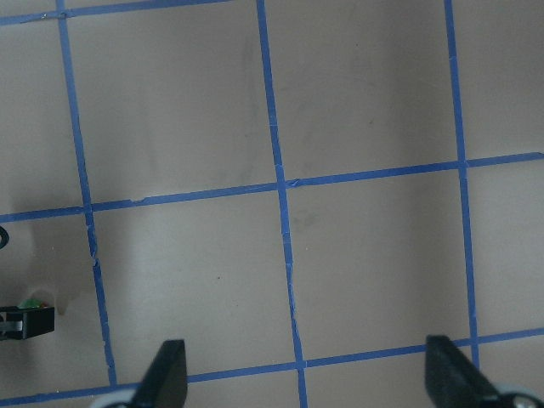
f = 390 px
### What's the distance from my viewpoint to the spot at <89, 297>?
roughly 49.9cm

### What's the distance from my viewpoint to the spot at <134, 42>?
roughly 47.9cm

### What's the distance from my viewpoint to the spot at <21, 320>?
roughly 40.1cm

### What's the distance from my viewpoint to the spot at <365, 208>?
roughly 50.8cm

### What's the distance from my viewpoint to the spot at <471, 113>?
roughly 50.4cm

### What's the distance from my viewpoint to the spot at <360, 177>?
roughly 50.4cm

